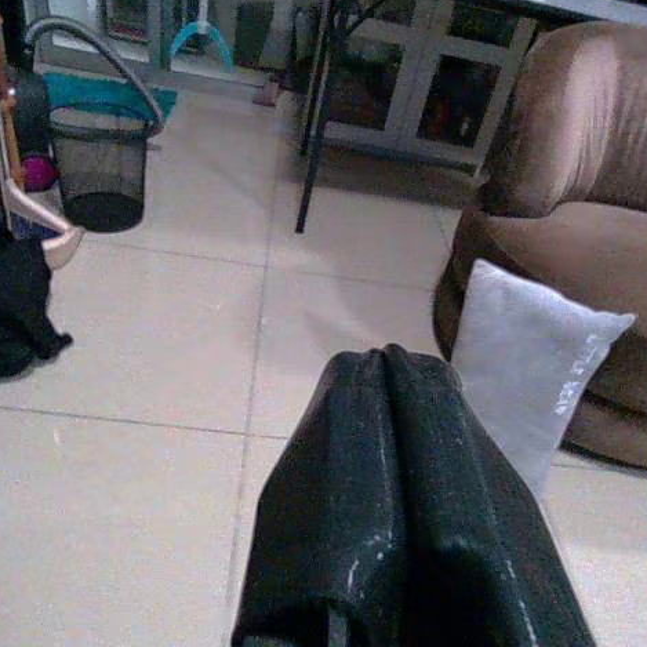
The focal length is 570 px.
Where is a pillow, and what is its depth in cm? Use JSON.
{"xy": [530, 371], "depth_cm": 90.2}
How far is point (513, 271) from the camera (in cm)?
101.7
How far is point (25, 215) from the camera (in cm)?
120.5
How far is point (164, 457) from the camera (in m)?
0.940
